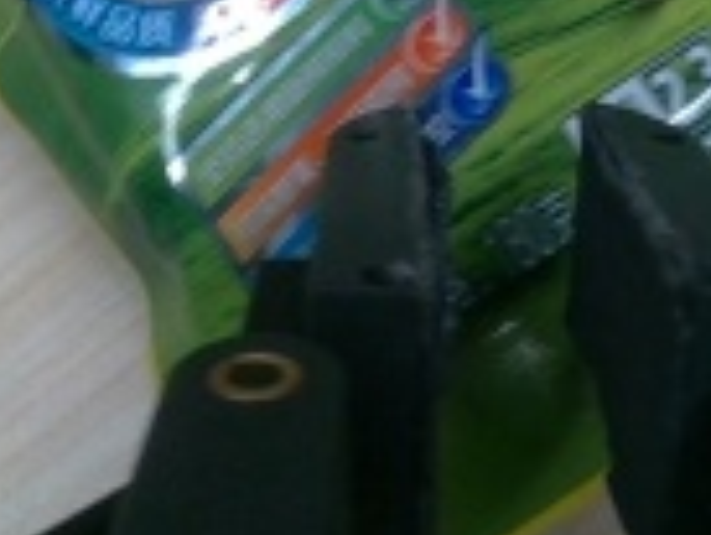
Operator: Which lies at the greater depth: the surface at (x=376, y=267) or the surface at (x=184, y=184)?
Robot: Measured from the camera, the farther of the surface at (x=376, y=267) and the surface at (x=184, y=184) is the surface at (x=184, y=184).
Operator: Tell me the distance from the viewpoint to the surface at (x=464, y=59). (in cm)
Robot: Along the camera's viewing axis, the surface at (x=464, y=59) is 11.9 centimetres out.
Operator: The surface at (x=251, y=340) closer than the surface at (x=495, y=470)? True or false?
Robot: true
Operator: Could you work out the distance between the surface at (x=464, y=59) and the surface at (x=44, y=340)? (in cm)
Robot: Going straight from the surface at (x=464, y=59) to the surface at (x=44, y=340) covers 6.3 centimetres.
